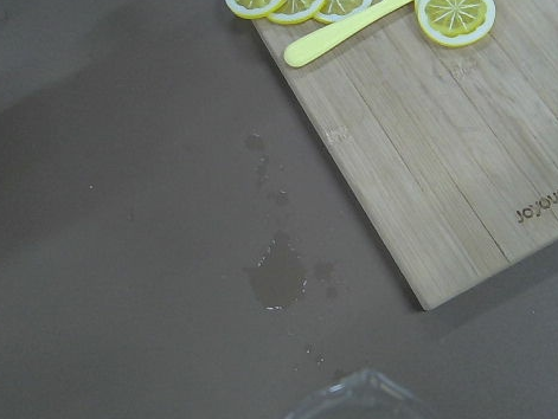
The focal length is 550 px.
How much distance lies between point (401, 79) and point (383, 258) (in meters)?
0.14

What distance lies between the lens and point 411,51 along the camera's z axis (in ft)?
1.38

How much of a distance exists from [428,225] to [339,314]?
8.8cm

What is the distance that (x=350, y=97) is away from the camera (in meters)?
0.42

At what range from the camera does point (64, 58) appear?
0.50 m

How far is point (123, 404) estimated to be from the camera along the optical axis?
1.287ft

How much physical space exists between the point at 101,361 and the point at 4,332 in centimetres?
8.3

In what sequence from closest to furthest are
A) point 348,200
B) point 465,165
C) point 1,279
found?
point 465,165
point 348,200
point 1,279

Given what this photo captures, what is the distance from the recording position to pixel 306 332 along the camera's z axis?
1.266 ft

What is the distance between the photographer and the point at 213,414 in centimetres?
37.9

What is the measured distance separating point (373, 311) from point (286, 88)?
19.5 centimetres

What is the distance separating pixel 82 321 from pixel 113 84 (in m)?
0.20

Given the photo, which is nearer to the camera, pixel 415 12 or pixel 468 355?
pixel 468 355

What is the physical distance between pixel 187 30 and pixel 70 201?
179 mm

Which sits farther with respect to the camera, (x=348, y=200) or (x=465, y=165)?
(x=348, y=200)

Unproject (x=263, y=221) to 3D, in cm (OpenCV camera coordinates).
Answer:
(-1.2, 0.9, 41.7)

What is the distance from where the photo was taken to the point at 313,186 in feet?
1.38

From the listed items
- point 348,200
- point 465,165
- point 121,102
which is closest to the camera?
point 465,165

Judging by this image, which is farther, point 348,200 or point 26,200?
point 26,200

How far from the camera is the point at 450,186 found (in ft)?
1.26

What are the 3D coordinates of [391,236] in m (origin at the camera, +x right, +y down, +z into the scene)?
(0.079, 0.019, 0.380)

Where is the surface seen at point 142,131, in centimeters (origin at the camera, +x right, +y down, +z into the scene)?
(-11.3, -6.5, 46.0)

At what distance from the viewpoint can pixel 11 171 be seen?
0.47 metres
